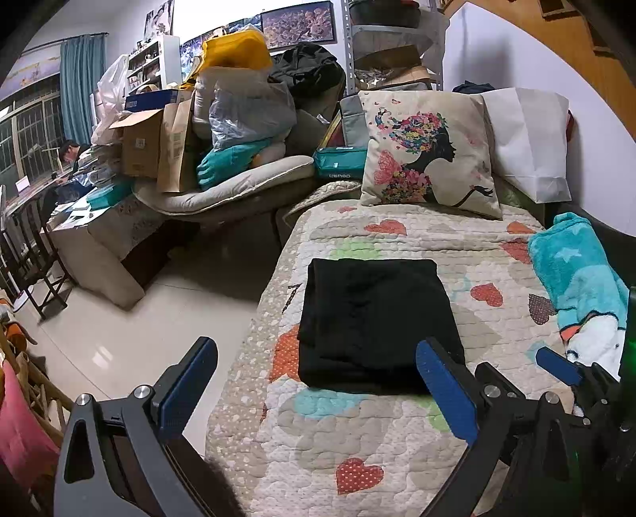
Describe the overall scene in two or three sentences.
Two robot grippers with blue pads reach into a cluttered room, where a folded black cloth lies on a patterned quilt. Behind it are a decorated pillow, a white bag and a turquoise fabric item, with boxes and bags piled on a cushioned seat to the left. A desk and a window with a curtain are visible further back.
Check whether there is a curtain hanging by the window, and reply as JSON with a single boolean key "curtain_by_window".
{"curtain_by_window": true}
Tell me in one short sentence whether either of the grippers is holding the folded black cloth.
No, neither gripper is holding the black cloth.
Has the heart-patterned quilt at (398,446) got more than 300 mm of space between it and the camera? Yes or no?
no
